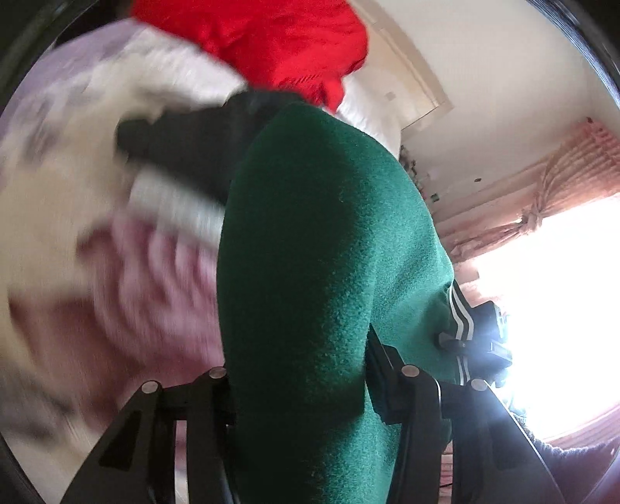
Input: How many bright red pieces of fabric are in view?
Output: One
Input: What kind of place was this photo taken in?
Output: It is an indoor room with clothes or fabrics lying about and a bright window with curtains.
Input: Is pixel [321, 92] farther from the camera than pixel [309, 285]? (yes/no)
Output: Yes.
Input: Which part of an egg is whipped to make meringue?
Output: The white
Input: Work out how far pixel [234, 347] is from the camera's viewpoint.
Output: Roughly 7.6 centimeters.
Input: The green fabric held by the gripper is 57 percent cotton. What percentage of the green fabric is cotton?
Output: 57 percent
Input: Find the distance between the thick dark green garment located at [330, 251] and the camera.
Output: 7.9 centimeters from the camera.
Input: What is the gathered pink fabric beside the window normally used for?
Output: Covering the window
